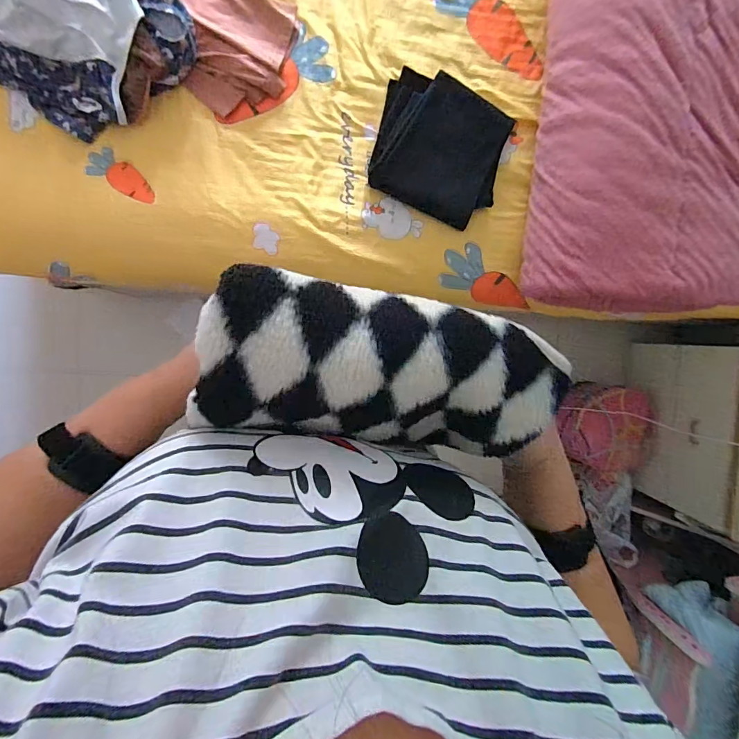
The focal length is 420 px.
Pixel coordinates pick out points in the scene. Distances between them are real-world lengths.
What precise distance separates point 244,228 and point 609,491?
4.445 feet

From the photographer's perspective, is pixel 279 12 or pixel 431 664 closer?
pixel 431 664

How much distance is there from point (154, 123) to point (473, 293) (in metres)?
0.76

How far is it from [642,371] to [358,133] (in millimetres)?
1235

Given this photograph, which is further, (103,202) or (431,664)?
(103,202)

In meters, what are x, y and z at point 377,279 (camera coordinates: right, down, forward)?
(0.018, -0.204, 0.954)

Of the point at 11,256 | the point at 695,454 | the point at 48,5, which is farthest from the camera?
the point at 695,454

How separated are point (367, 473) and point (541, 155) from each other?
0.88 m

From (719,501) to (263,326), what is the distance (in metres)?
1.47

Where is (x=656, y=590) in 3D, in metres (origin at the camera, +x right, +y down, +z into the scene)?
(0.761, 0.588, 1.117)

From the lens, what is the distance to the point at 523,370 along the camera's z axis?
0.952ft

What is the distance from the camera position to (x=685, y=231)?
837mm

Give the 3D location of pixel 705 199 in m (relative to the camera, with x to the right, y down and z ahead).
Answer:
(0.664, -0.336, 0.832)

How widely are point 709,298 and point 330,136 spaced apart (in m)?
0.87

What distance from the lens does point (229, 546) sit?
21.5cm

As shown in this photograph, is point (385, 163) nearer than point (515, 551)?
No

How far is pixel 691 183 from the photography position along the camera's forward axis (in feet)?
2.72

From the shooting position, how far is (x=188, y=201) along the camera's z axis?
88.2cm

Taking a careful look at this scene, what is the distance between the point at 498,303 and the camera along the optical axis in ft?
3.29

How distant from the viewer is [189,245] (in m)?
0.90

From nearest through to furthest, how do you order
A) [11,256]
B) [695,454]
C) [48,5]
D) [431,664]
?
1. [431,664]
2. [48,5]
3. [11,256]
4. [695,454]

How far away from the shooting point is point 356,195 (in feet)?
3.02

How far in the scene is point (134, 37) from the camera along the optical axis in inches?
30.07
